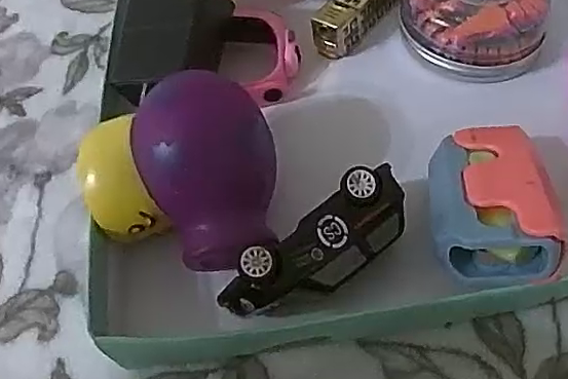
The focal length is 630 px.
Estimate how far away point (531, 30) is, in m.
0.26
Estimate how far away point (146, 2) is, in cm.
25.1
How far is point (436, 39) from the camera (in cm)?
26.6
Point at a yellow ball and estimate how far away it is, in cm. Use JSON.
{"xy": [116, 180], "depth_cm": 21.2}
